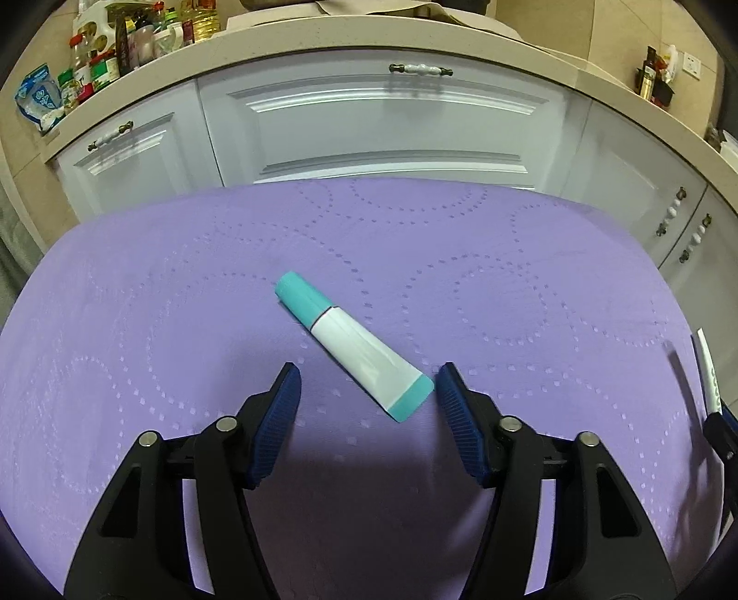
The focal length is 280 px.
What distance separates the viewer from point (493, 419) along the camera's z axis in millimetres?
79

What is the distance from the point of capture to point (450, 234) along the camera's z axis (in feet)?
0.61

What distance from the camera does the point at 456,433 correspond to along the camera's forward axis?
0.09 metres

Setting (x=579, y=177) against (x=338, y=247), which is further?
(x=579, y=177)

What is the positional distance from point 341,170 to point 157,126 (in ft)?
1.29

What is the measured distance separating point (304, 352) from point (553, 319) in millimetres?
138

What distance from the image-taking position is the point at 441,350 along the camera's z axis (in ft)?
0.43

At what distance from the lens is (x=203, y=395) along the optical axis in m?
0.11

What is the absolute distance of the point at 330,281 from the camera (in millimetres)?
159

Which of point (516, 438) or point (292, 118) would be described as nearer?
point (516, 438)

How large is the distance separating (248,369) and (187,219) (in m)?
0.16

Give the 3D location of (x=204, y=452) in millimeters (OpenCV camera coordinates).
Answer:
(-46, 42, 61)

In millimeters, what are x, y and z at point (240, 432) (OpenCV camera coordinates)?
(-39, 40, 72)

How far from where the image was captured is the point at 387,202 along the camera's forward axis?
20.8cm

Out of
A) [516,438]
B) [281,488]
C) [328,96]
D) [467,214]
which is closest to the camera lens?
[516,438]

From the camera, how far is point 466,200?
0.21 m

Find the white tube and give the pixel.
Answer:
(706,369)

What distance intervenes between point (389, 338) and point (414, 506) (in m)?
0.08
